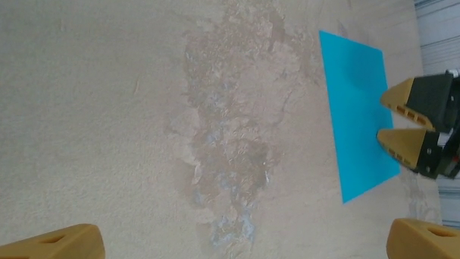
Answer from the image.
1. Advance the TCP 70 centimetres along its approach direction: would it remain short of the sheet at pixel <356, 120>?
No.
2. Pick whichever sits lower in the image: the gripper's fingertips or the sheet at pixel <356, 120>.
The gripper's fingertips.
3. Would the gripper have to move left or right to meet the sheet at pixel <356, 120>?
right
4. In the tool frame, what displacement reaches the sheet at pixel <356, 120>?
Right by 14.6 centimetres / down by 8.7 centimetres / forward by 27.2 centimetres.
